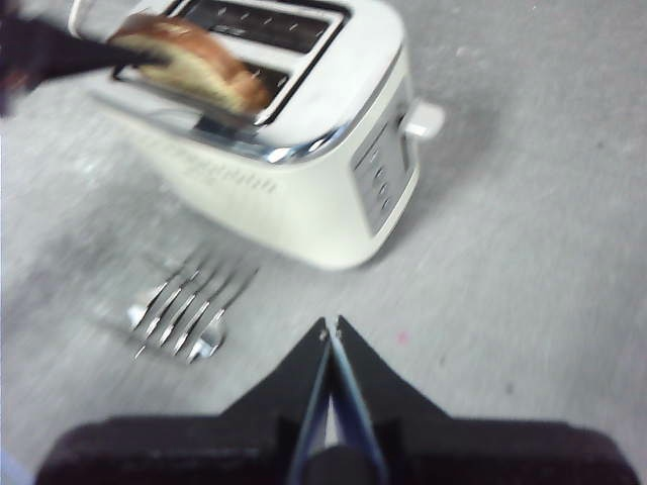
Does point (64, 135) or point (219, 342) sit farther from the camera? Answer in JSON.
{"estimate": "point (64, 135)"}

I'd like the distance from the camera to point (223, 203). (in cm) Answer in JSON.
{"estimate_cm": 39.5}

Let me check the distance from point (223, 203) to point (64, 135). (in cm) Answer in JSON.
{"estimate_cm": 36.8}

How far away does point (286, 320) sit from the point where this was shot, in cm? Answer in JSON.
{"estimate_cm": 41.9}

